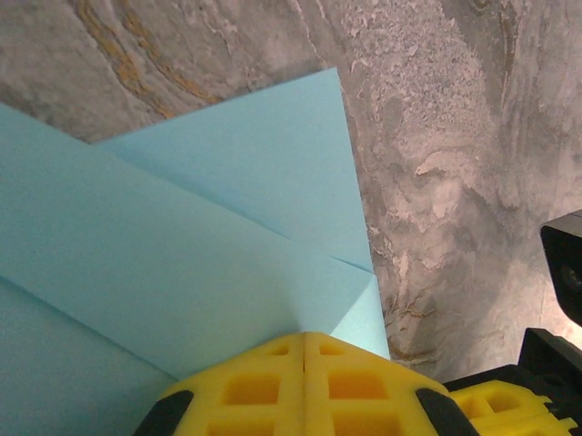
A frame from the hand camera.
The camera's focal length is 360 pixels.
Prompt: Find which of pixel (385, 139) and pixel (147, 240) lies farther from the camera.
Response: Pixel (385, 139).

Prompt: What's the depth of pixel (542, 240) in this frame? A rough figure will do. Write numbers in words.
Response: One hundred thirty-six millimetres.

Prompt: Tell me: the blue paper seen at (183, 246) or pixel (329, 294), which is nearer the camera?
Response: The blue paper seen at (183, 246).

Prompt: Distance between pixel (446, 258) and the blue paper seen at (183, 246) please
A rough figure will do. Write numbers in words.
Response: One hundred nineteen millimetres.

